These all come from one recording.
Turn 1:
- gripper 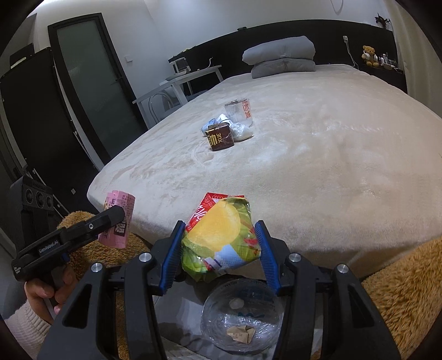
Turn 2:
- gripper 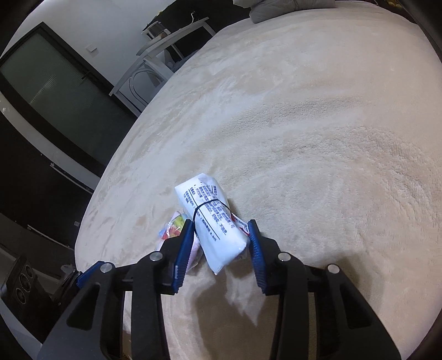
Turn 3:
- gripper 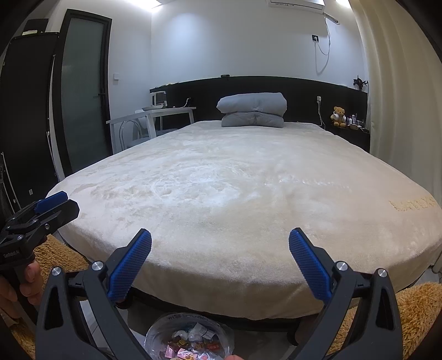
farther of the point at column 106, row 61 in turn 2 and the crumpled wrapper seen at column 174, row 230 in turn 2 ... the point at column 106, row 61 in turn 2
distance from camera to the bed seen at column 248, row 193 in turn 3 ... 35.5 centimeters
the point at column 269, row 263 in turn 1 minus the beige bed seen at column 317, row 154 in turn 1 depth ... -17.2 centimeters
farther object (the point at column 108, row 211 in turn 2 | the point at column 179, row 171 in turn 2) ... the point at column 108, row 211 in turn 2
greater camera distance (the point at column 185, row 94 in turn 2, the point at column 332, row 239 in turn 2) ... the point at column 185, row 94 in turn 2
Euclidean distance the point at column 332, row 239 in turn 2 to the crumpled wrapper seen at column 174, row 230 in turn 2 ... 13.1 centimeters
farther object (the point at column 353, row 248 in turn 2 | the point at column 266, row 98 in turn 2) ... the point at column 266, row 98 in turn 2
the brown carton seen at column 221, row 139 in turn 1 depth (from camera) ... 37.6 centimeters
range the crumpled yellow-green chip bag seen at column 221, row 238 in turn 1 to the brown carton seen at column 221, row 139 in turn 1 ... 30.6 centimeters
